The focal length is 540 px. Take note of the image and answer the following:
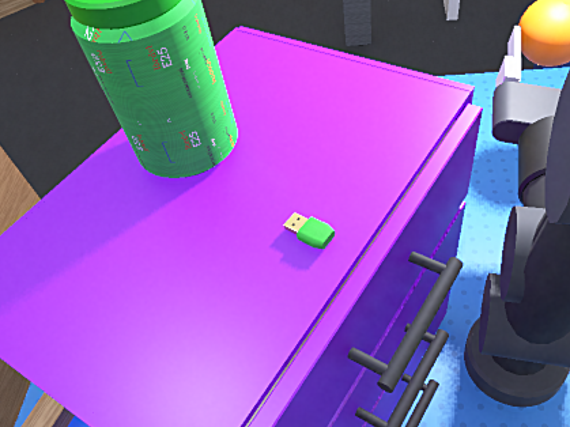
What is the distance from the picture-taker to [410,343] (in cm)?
33.6

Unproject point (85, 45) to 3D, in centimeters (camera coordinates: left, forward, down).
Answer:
(11.4, 31.7, -9.6)

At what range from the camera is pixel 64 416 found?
24.26 inches

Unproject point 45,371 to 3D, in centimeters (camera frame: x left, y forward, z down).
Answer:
(13.6, 30.4, 9.0)

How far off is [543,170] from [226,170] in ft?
0.907

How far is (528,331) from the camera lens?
463mm

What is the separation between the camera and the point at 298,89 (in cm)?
43.8

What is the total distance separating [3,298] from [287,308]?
0.601 feet

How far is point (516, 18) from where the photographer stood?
6.745ft

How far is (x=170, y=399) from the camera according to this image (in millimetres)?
282

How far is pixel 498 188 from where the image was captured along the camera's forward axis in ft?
2.497

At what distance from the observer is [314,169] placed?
14.84 inches

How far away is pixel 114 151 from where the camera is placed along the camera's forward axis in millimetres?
421

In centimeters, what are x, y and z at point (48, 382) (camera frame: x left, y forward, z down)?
(13.2, 29.9, 9.5)

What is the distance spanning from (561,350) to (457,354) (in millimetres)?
146
